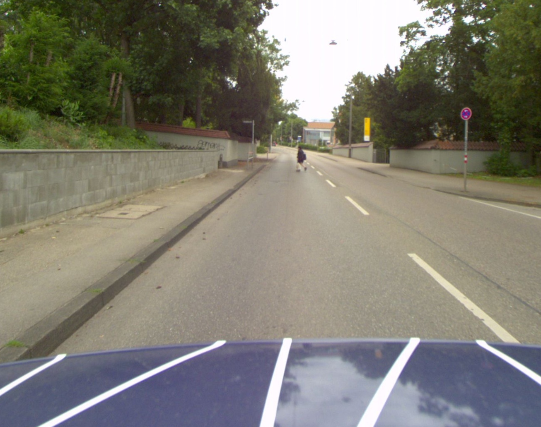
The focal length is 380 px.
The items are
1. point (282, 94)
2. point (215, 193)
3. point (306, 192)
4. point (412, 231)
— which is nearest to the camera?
point (412, 231)

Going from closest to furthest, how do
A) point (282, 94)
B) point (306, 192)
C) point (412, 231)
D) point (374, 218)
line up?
point (412, 231) → point (374, 218) → point (306, 192) → point (282, 94)

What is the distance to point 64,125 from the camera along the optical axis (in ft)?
36.6

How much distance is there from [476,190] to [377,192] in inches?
171

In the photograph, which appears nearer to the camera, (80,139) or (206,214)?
(206,214)

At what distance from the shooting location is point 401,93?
21946 mm

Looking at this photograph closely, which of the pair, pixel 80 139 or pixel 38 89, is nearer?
pixel 38 89

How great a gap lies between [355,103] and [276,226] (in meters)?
56.7

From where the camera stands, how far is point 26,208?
232 inches

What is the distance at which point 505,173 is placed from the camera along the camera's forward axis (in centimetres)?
2004

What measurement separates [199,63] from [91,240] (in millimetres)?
14741

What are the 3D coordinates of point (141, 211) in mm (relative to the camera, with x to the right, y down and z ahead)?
(-2918, -93, 8823)

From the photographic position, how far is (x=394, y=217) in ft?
28.0

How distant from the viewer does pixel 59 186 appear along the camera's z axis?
6.63 metres

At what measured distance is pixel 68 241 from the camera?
6.07 meters

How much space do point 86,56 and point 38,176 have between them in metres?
7.37

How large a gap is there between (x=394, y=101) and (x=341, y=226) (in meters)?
19.2

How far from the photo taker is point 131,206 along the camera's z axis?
9357 millimetres

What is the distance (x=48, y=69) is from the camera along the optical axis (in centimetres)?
965

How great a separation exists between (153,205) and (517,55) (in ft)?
39.4

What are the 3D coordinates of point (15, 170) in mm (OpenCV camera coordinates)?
(-3622, -645, 5522)

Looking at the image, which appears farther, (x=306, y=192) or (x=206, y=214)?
(x=306, y=192)

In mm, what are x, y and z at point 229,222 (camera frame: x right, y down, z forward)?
(-884, 154, 8505)
